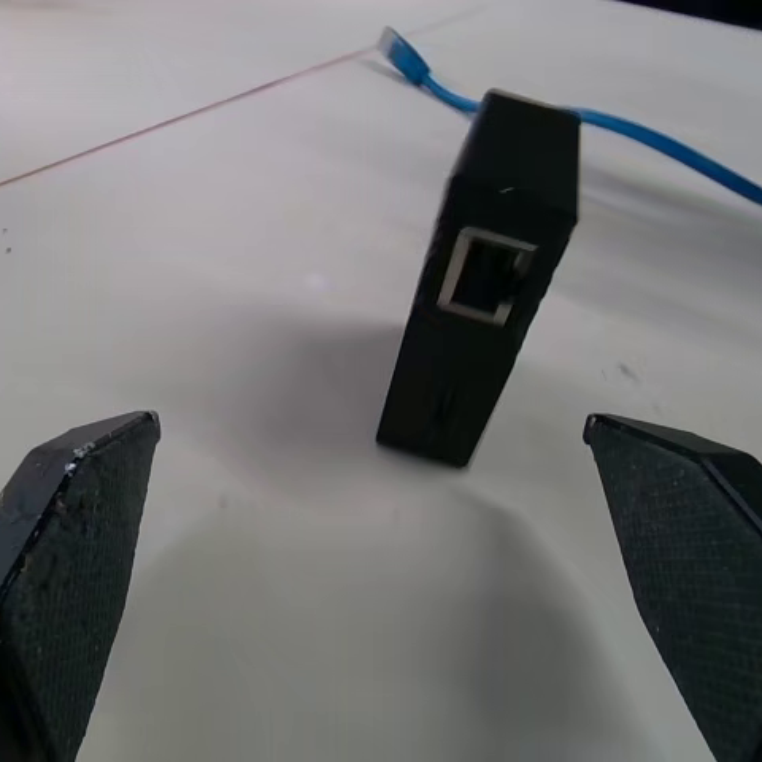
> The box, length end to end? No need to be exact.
About 7 centimetres.
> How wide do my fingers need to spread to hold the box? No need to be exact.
2 centimetres
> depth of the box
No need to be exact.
The box sits about 10 centimetres away.
